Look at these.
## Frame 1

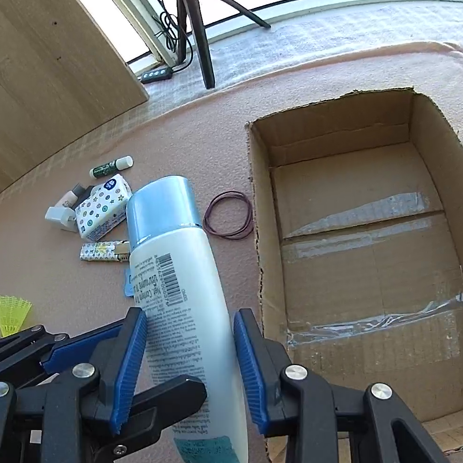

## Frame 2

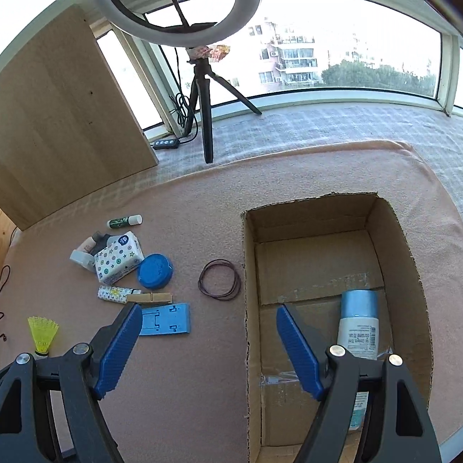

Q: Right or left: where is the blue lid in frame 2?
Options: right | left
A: left
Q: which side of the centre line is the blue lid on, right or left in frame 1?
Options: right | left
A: left
